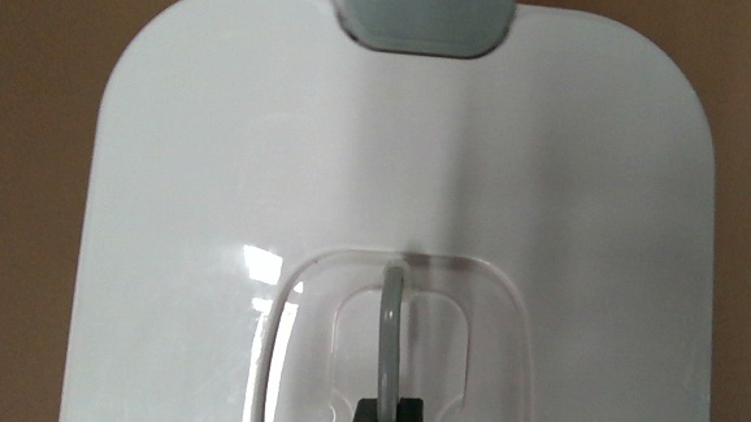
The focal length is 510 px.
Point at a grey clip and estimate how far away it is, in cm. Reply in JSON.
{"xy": [406, 13], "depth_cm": 22.1}
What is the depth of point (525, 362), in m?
0.212
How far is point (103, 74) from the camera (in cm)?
32.3
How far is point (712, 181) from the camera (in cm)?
22.3
